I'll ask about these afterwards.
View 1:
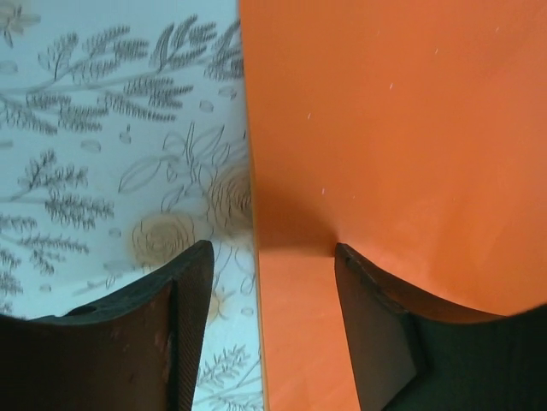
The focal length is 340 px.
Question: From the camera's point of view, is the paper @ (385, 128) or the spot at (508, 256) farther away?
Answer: spot at (508, 256)

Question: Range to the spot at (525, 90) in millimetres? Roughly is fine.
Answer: 166

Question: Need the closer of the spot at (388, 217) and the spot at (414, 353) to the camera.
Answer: spot at (414, 353)

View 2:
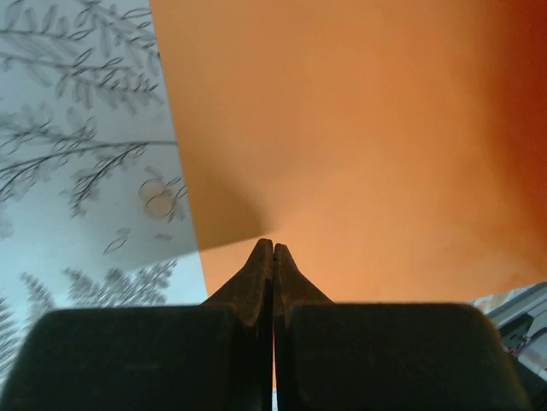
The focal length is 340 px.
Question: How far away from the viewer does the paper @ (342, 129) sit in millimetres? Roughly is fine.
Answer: 154

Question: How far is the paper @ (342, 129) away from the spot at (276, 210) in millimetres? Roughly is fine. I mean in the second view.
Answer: 48

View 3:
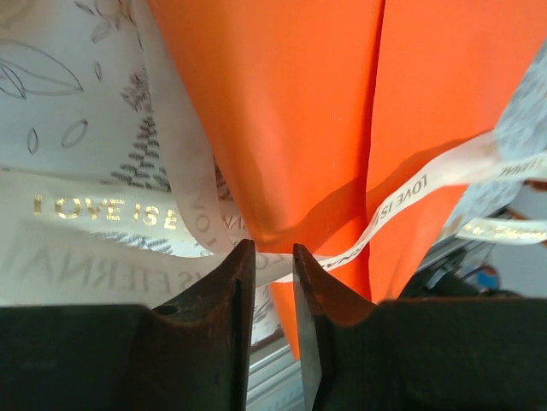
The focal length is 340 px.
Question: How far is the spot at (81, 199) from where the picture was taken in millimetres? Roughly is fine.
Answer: 138

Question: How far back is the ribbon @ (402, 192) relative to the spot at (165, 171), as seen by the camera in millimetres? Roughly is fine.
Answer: 60

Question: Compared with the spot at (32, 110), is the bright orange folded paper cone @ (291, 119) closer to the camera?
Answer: no

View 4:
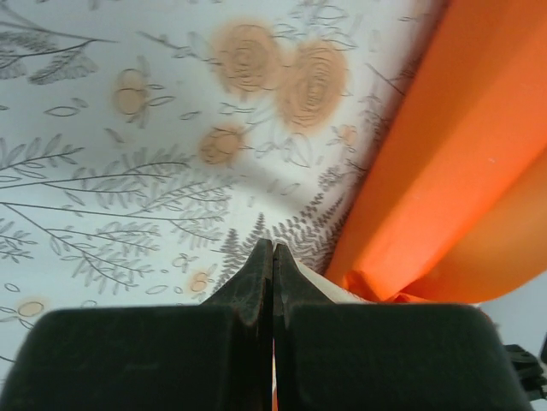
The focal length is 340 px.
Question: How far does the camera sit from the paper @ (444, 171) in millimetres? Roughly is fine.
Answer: 192

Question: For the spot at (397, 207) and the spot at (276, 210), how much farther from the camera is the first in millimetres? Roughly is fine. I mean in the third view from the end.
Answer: 41

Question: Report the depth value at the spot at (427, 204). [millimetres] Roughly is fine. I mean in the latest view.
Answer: 203

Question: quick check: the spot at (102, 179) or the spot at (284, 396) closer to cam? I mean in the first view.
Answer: spot at (102, 179)

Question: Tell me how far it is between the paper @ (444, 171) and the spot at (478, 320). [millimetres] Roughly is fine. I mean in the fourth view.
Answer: 181

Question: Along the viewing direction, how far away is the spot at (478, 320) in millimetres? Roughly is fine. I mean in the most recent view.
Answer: 33

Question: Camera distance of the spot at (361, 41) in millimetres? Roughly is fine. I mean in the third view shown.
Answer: 149

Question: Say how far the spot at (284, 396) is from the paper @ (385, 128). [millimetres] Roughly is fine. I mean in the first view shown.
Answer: 151

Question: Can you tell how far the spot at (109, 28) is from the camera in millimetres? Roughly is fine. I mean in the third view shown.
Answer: 114

